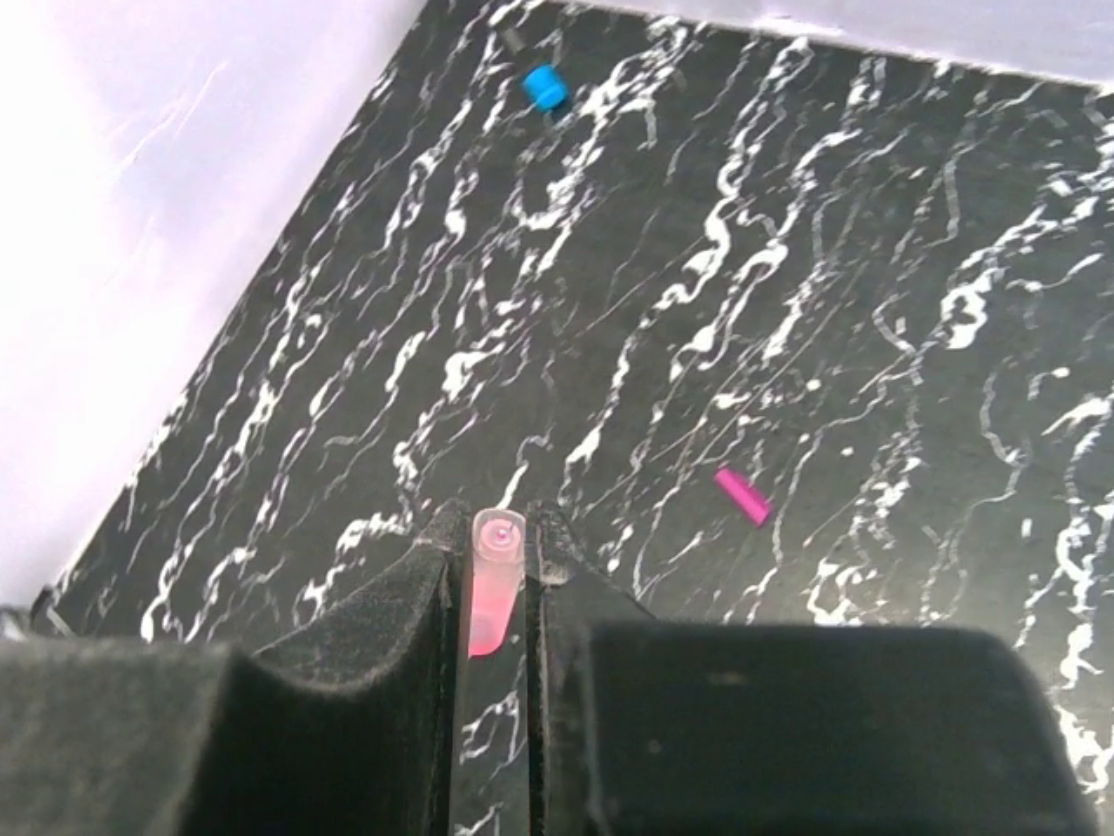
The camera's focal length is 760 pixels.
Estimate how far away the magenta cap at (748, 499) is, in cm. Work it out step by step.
Real size ≈ 4.1 cm
Edges: (720, 468), (764, 517)
Size in pixels = sqrt((764 - 720)^2 + (517 - 468)^2) = 66 px
Distance = focal length * real size / size in pixels = 760 * 4.1 / 66 = 47.2 cm
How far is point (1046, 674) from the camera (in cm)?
39.1
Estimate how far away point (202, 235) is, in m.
0.695
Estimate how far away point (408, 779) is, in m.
0.072
